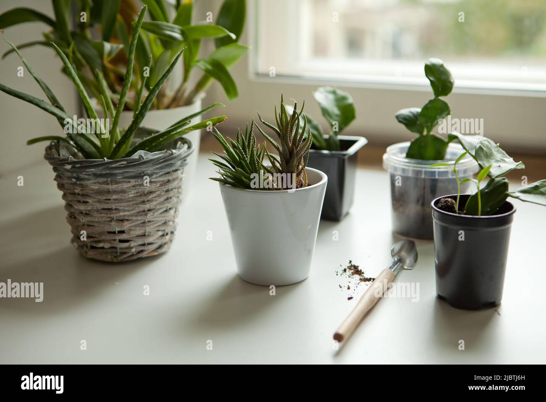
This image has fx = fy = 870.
1. the depth at the plastic container with soil?
0.965 m.
2. Estimate depth: the surface at (162, 104).
1.080 m.
3. How far apart, point to point, are the wicker basket planter at (120, 201) and the plastic container with soil at (422, 187)?
0.331 m.
4. Roughly how far is the surface at (483, 331) from the black plastic pot at (471, 255) in the actual scene?
0.069 m.
